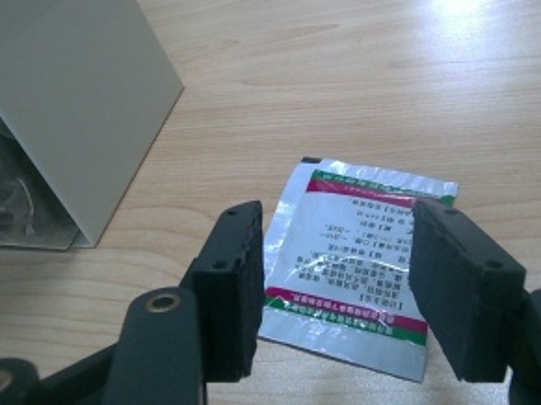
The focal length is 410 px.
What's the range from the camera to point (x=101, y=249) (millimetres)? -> 203 mm
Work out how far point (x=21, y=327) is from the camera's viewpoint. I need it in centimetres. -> 18.9 cm
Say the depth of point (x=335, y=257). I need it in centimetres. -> 15.3 cm
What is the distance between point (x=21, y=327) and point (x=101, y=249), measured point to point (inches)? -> 1.8 in
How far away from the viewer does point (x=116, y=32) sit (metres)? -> 0.222 m
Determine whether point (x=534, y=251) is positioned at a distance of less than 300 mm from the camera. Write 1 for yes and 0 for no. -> 1
